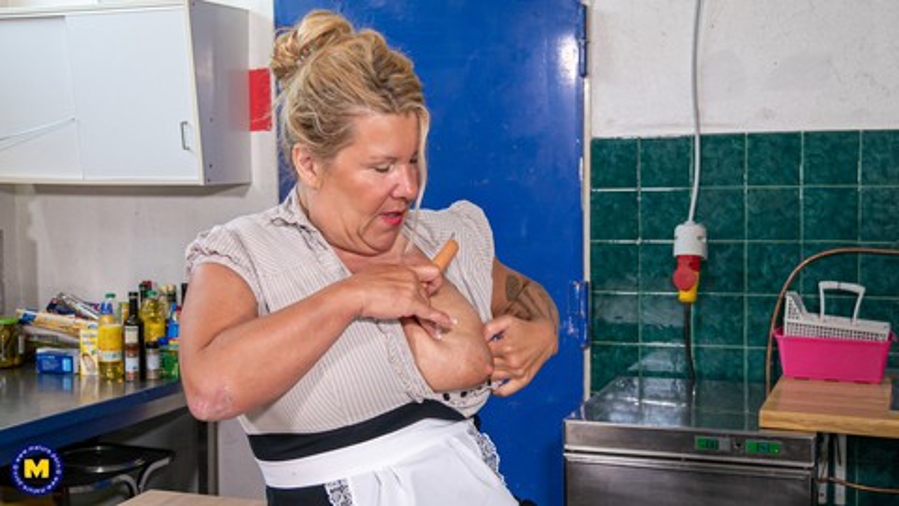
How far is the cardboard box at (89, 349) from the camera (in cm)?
355.1
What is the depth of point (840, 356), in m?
2.793
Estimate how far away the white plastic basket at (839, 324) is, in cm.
281.8
